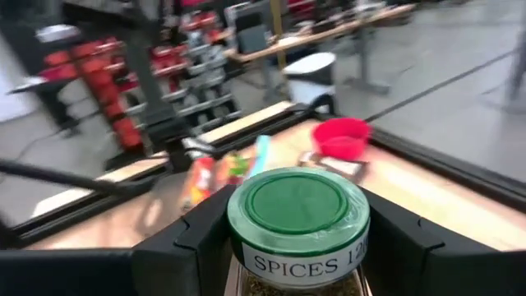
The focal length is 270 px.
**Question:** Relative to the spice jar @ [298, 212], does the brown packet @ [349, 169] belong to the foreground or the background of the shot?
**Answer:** the background

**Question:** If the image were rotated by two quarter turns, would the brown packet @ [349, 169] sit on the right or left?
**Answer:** left

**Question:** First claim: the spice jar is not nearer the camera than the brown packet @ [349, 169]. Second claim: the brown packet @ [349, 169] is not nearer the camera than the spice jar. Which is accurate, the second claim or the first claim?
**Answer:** the second claim

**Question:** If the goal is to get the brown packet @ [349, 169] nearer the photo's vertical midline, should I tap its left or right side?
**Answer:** right

